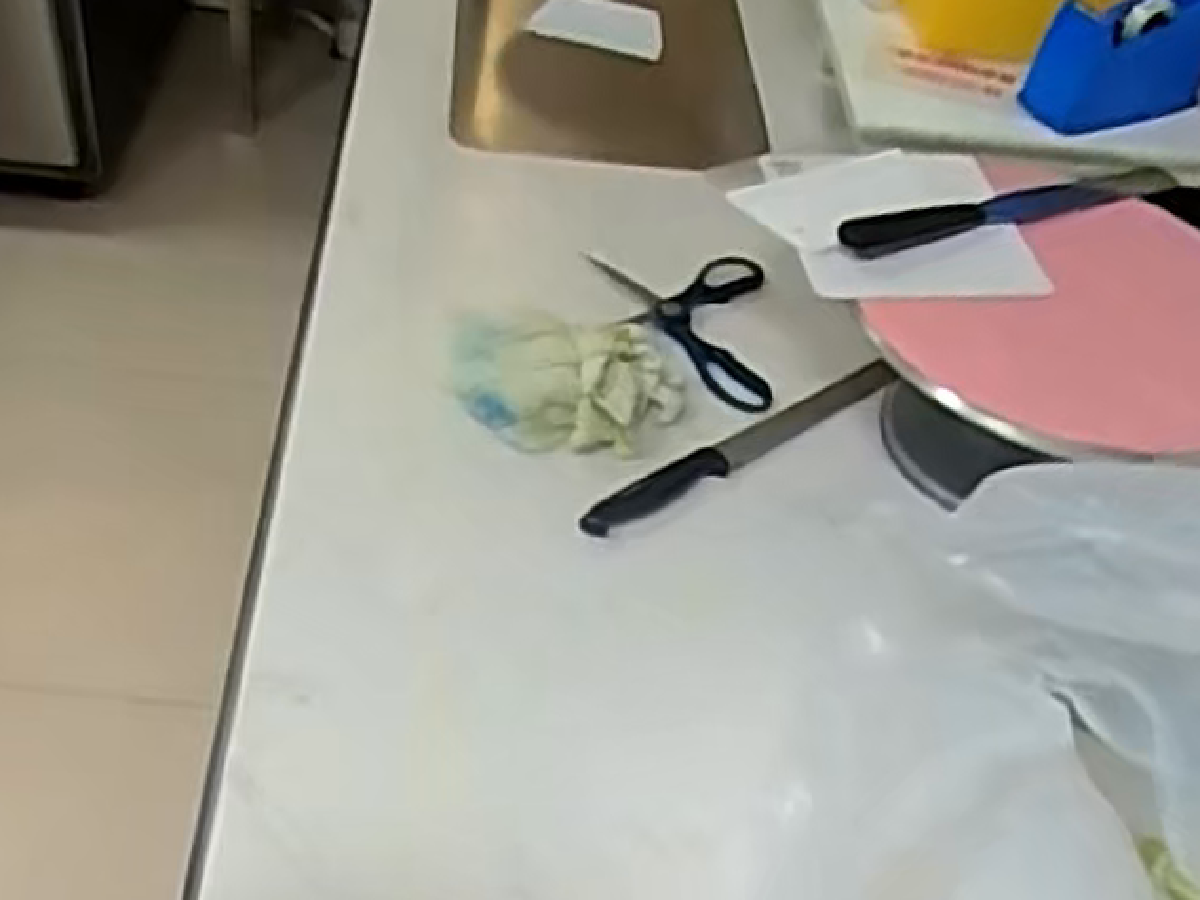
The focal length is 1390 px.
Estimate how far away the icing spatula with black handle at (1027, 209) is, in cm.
99.7
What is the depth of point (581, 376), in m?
0.977
